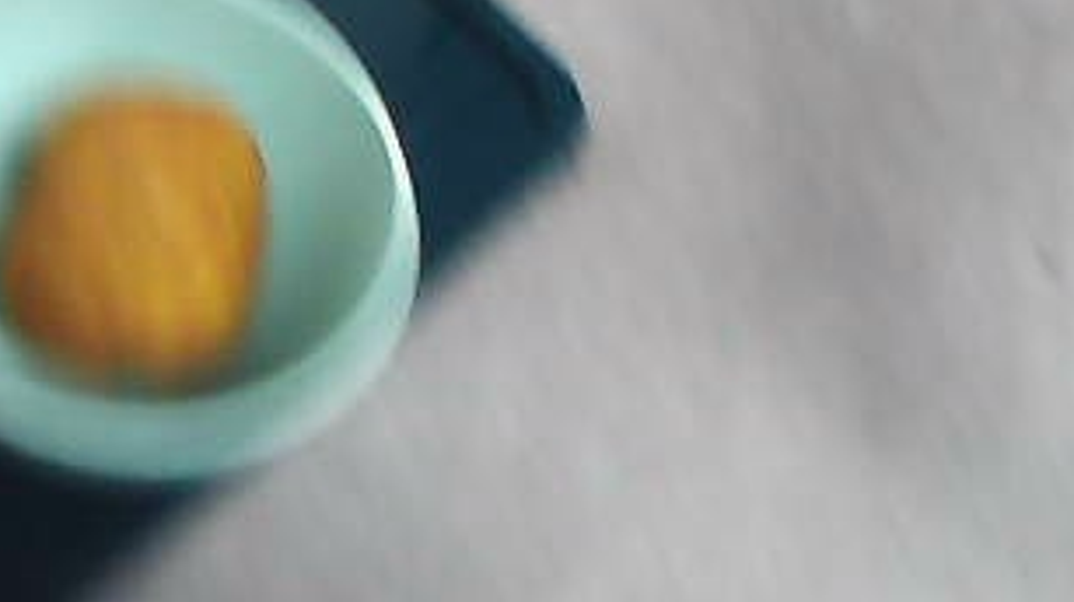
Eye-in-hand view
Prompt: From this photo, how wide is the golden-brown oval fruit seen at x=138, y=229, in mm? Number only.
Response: 54

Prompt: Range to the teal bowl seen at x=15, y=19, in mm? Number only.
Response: 364

